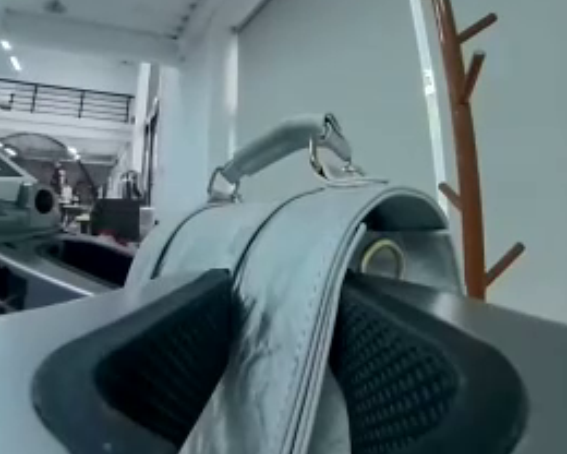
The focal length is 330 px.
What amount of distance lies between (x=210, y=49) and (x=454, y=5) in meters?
2.126

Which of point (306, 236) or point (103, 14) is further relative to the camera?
point (103, 14)

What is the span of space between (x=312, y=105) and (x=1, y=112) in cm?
498.5

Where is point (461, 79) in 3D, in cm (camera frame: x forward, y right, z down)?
(45.0, 28.8, -21.6)

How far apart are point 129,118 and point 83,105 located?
728 millimetres

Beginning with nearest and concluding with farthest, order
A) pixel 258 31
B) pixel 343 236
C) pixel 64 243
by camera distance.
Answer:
pixel 343 236 < pixel 64 243 < pixel 258 31

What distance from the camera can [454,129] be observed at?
1.553ft

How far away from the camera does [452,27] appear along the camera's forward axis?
1.454 feet

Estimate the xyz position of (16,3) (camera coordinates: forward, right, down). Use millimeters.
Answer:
(1998, -2483, -1792)

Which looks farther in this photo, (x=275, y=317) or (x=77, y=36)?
(x=77, y=36)

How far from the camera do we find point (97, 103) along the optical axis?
12.818 feet

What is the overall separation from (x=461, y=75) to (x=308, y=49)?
4.324 feet

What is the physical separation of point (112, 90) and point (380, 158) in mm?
4001

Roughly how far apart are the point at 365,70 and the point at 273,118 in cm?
80.4

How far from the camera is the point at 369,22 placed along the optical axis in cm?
117.9

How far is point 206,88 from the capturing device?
99.81 inches

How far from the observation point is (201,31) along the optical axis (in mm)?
2606

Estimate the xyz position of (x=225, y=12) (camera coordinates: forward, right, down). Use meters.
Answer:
(2.228, -0.480, -1.689)

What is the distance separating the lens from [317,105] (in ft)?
5.066

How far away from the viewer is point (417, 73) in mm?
1032

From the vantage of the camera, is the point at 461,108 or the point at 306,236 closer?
the point at 306,236

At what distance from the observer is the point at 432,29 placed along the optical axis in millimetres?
942

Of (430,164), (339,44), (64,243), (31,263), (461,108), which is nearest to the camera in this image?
(31,263)
